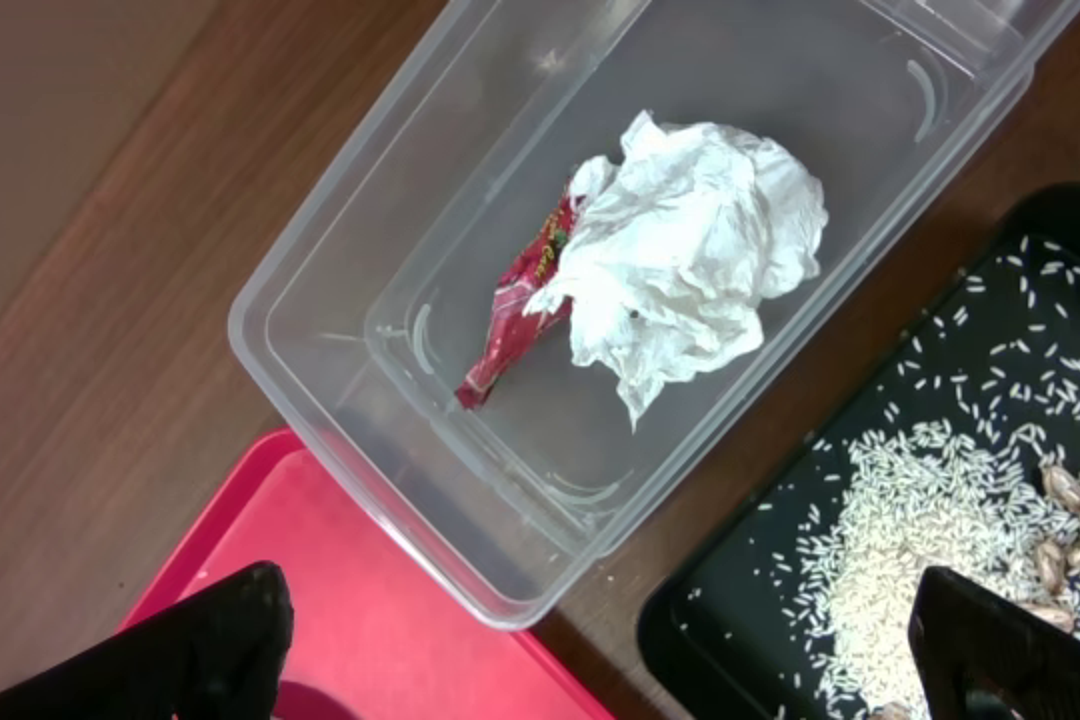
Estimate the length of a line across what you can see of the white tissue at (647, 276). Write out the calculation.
Real size ≈ 13.1 cm
Edges: (573, 347), (783, 148)
Size in the image = √((783 − 573)² + (347 − 148)²) = 289 px
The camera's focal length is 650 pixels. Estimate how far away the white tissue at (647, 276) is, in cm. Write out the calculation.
Depth = focal length × real size / size in the image = 650 × 13.1 / 289 = 29.5 cm
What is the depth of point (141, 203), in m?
0.428
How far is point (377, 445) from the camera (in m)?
0.364
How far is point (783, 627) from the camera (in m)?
0.305
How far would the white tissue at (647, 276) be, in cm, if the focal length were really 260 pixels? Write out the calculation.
Depth = focal length × real size / size in the image = 260 × 13.1 / 289 = 11.8 cm
